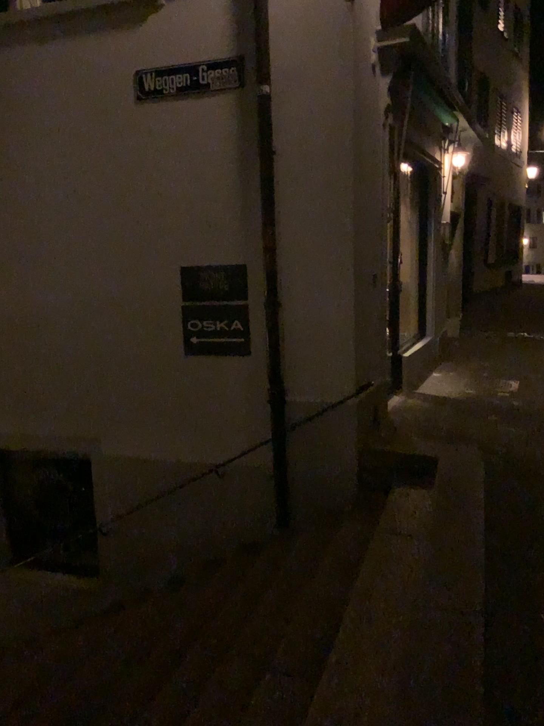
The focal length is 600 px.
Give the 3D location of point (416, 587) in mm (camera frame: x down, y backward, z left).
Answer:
(1013, -2621, -637)

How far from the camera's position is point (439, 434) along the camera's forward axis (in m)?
4.76

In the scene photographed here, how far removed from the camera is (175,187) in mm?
4562

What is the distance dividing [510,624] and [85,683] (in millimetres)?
2731

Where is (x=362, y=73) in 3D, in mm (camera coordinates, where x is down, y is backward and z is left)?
(-2022, -4316, -661)

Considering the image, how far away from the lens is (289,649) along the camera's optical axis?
9.16 ft

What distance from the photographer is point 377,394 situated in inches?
192

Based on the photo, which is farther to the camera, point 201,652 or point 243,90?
point 243,90

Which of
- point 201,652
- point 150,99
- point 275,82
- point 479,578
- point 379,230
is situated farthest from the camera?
point 379,230

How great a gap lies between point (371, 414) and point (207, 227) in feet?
6.43

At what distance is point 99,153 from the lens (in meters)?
4.71

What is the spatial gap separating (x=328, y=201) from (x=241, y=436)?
1.94m

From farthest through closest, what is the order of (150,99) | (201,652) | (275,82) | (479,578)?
1. (150,99)
2. (275,82)
3. (201,652)
4. (479,578)

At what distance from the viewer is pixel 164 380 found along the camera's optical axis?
16.1 feet

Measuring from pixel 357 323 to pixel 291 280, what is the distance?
24.9 inches

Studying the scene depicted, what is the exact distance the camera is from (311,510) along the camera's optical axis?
15.2 feet

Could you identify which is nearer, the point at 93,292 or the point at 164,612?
the point at 164,612

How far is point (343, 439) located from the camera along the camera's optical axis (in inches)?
181

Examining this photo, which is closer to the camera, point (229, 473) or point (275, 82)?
point (275, 82)

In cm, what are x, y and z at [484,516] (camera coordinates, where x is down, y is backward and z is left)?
(89, -331, -118)

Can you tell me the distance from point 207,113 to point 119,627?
3.85 meters

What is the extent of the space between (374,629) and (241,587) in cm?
166

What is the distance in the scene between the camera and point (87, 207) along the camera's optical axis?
482 cm
